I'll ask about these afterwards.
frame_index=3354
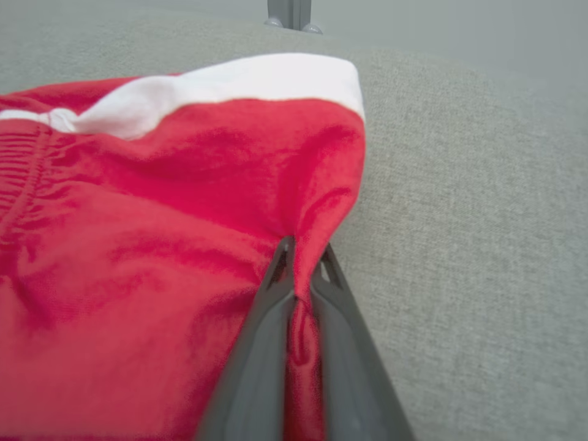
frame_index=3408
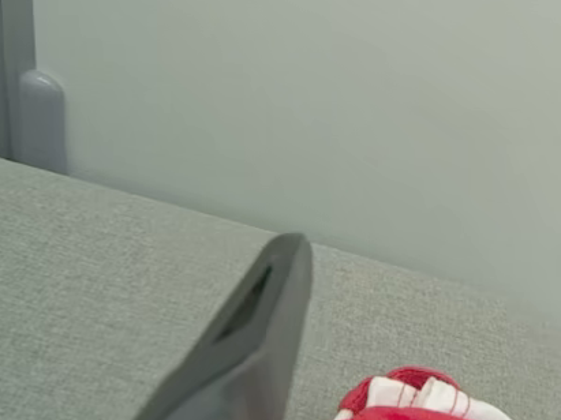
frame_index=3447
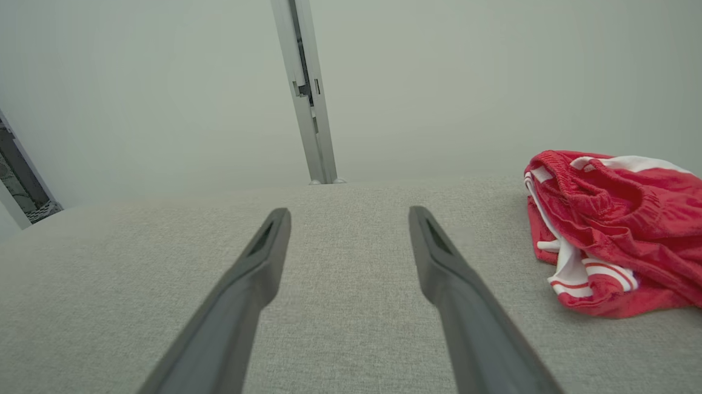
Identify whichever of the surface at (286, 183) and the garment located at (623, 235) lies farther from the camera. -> the surface at (286, 183)
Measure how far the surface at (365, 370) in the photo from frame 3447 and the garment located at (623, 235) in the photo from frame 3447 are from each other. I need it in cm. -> around 21 cm
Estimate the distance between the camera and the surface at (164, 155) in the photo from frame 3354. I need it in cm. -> around 12 cm
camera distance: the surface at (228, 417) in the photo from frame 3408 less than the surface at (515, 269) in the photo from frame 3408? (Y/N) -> Y
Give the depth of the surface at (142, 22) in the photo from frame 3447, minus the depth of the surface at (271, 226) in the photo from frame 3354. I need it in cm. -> 56 cm
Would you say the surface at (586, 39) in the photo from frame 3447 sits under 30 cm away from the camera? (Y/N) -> N
